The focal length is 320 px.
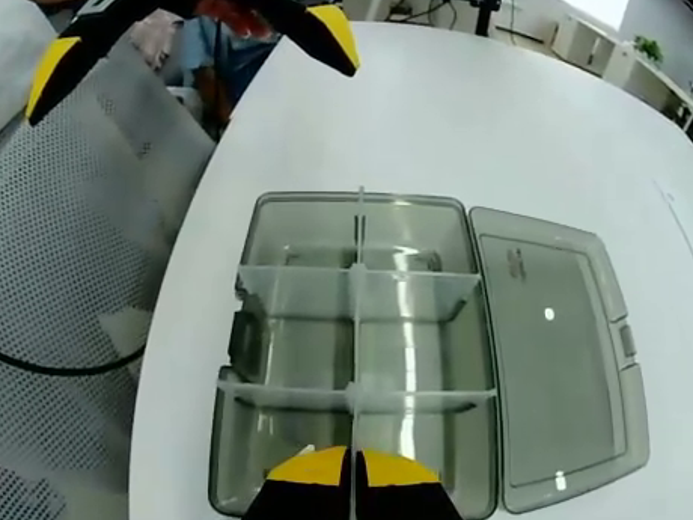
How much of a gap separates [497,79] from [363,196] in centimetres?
39.2

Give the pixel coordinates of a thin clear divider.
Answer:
[354,445]

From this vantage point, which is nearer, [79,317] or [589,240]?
[79,317]

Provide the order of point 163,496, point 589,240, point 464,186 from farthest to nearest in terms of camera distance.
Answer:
point 464,186 → point 589,240 → point 163,496

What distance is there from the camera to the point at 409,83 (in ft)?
1.150

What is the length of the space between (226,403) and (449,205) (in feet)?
0.481

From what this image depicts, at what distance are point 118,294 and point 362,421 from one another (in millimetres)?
178

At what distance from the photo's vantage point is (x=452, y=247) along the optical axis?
17.2cm

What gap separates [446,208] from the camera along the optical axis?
16.7 cm

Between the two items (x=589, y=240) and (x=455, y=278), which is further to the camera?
(x=589, y=240)

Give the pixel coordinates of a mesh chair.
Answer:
(38,315)

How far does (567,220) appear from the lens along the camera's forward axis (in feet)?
0.741

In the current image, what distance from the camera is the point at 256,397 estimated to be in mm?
129

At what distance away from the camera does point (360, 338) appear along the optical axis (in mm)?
172

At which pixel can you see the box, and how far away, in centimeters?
(231, 436), 11.1 centimeters

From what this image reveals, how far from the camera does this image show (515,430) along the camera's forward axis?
0.117 meters

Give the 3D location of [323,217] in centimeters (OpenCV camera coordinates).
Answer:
(-1.3, -2.4, 18.2)

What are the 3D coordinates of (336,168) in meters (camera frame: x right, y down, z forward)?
(-0.008, -0.075, 0.252)

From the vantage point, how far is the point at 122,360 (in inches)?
6.39

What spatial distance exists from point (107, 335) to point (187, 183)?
148mm
